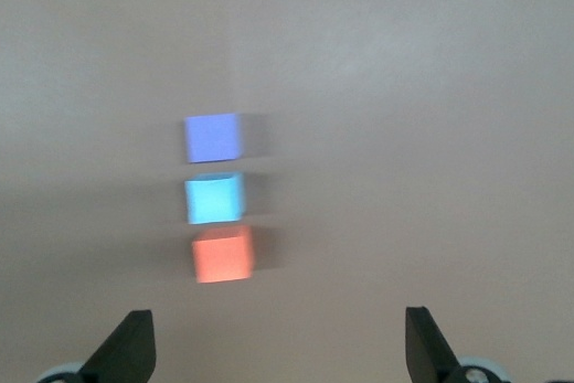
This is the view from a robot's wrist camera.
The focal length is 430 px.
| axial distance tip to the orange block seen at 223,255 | 41.0 centimeters. |
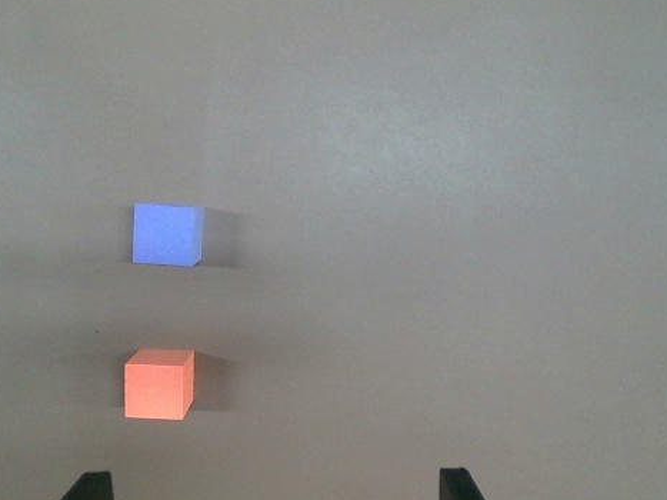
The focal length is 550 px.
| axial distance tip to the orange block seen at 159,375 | 41.3 centimeters. |
